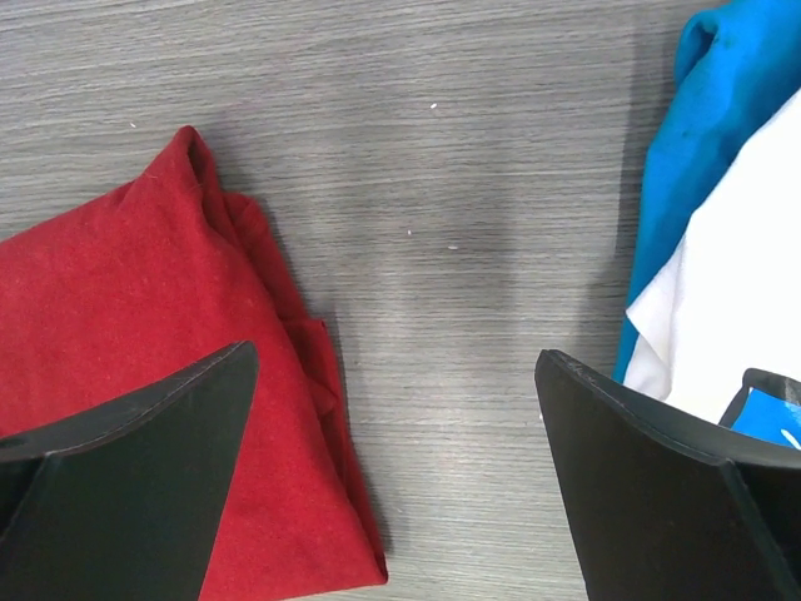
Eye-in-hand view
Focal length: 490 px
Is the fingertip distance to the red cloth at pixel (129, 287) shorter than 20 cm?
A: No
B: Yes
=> B
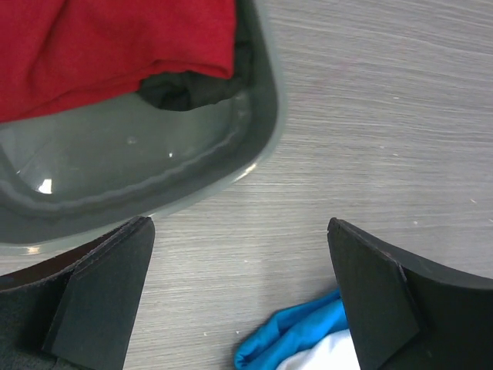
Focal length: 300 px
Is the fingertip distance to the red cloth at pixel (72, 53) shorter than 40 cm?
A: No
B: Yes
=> B
